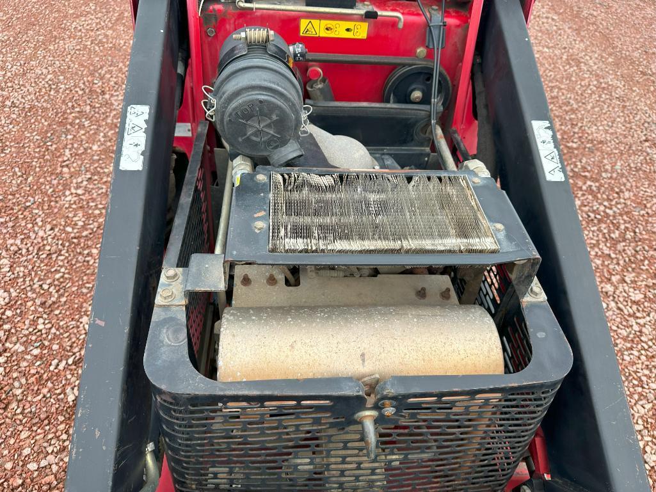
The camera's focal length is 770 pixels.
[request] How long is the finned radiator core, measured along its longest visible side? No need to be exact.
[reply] ~11 in
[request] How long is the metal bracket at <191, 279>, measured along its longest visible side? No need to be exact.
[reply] ~4 in
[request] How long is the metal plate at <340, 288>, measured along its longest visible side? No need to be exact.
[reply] ~12 in
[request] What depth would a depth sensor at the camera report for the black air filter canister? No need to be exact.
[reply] ~40 in
